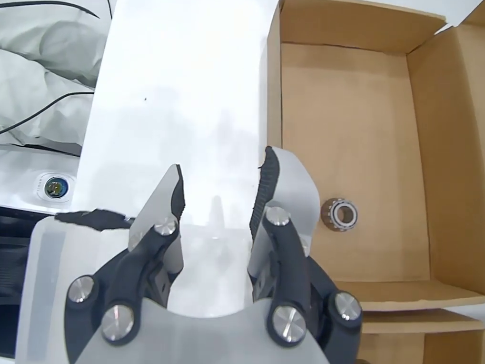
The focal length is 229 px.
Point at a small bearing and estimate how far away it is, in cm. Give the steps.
Location: (339, 214)
Edge pixels: (339, 197), (339, 231)
Apparent size = 231 − 197 = 34 px
Actual size ≈ 3.7 cm
Distance = focal length × actual size ÷ apparent size = 229 × 3.7 ÷ 34 = 24.9 cm
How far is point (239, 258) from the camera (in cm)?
25.0
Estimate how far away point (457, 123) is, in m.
0.234
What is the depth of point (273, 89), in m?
0.255
